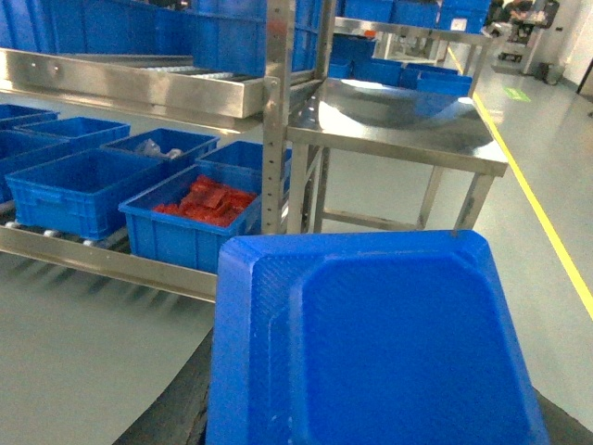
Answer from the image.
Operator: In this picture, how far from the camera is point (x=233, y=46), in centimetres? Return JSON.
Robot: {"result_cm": 119.6}
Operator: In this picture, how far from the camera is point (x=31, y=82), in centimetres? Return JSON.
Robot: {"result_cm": 84.3}
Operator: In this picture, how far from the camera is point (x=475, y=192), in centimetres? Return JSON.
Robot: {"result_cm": 94.1}
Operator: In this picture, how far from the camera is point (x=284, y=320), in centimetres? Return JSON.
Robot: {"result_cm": 6.6}
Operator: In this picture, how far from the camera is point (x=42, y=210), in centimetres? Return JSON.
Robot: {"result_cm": 118.0}
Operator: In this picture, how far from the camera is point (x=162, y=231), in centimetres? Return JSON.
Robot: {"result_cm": 107.5}
